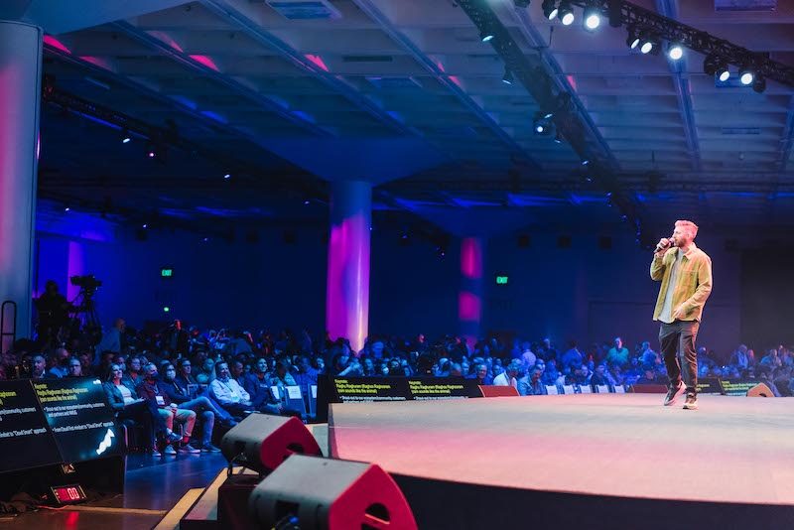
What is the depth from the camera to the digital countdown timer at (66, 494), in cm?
979.7
